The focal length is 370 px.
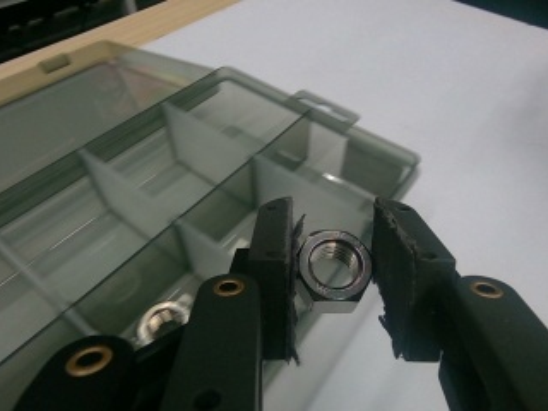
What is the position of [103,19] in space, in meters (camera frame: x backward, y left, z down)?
(-1.936, 0.855, -0.939)

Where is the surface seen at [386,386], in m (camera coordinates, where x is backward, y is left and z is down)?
(-0.151, -0.047, 0.075)

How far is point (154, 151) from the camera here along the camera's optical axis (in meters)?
0.219

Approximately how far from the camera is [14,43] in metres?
1.773

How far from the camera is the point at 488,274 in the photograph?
18.4cm

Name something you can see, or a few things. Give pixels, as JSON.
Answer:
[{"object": "steel hex nut", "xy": [333, 268]}]

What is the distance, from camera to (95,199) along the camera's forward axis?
0.208m

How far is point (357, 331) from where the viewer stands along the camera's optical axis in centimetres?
16.6

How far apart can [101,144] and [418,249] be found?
0.543ft

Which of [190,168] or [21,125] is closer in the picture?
[190,168]

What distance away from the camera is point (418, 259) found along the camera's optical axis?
0.068 meters

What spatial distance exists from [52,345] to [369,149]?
0.158m

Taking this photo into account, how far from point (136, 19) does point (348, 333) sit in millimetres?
383

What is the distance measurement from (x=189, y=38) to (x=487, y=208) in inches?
10.93

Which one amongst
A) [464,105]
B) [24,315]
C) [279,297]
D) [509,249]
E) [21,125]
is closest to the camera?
[279,297]

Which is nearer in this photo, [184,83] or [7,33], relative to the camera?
[184,83]

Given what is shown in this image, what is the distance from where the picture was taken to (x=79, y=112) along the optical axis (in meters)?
0.261

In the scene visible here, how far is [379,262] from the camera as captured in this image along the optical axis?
0.089 metres
